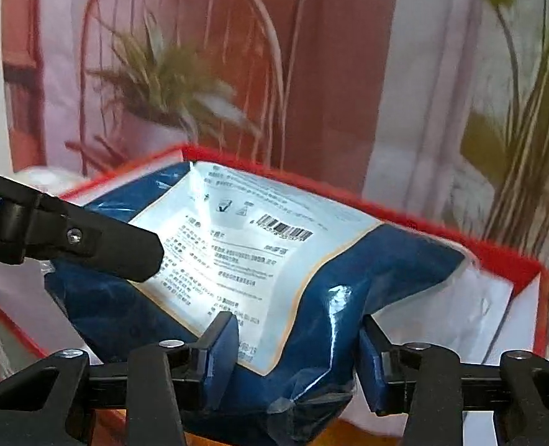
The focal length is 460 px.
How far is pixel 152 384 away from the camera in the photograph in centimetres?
7.9

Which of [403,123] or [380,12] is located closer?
[380,12]

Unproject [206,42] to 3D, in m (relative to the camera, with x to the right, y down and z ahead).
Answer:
(-0.087, -0.226, 0.548)

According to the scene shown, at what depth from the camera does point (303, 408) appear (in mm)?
122

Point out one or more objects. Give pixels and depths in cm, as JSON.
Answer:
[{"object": "red box", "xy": [503, 254], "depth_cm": 27.5}, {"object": "bag", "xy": [254, 266], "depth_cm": 15.2}]

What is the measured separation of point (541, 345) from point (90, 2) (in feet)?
2.421

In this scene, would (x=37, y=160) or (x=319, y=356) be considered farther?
(x=37, y=160)

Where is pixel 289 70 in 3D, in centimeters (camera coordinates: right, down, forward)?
(1.6, -17.1, 50.1)

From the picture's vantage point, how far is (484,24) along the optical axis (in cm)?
36.8

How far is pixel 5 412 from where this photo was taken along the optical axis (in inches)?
2.49

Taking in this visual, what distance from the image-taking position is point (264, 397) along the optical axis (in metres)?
0.123

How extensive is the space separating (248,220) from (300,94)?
0.367 m

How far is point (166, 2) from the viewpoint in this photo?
557mm

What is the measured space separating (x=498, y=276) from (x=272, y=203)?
0.607 ft

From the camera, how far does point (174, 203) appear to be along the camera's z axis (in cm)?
17.8

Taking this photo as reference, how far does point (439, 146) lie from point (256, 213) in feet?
1.071

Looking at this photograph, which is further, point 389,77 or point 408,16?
point 389,77

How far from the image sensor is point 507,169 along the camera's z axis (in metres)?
0.407
